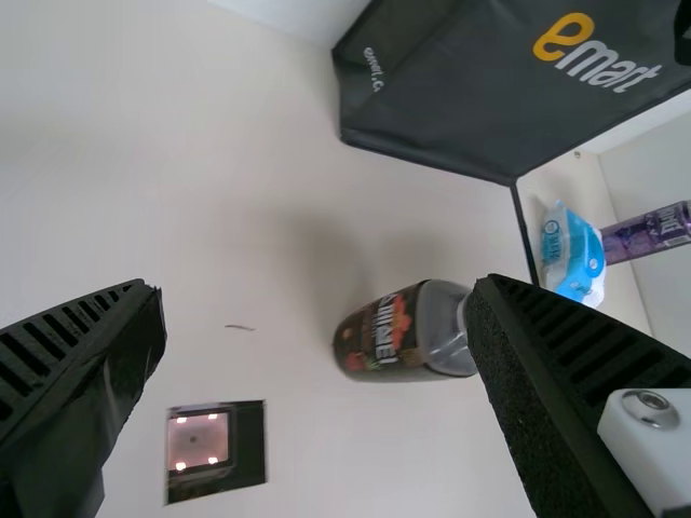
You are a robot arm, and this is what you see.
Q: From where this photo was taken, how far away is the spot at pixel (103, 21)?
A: Looks like 0.348 m.
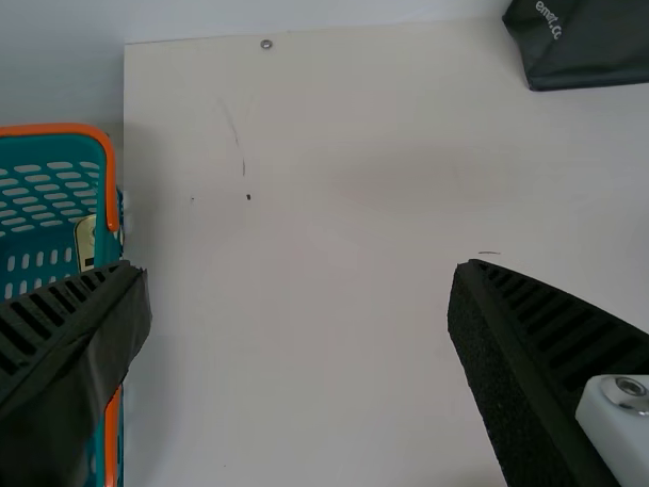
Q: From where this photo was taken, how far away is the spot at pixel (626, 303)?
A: Looks like 0.422 m.
